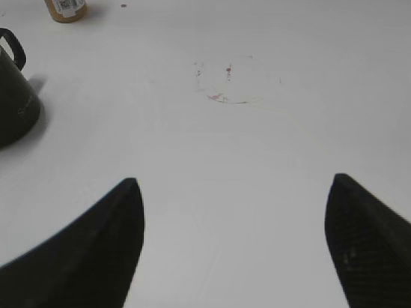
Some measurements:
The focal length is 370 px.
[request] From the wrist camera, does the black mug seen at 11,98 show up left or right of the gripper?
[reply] left
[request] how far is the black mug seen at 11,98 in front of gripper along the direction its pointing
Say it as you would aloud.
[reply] ten inches
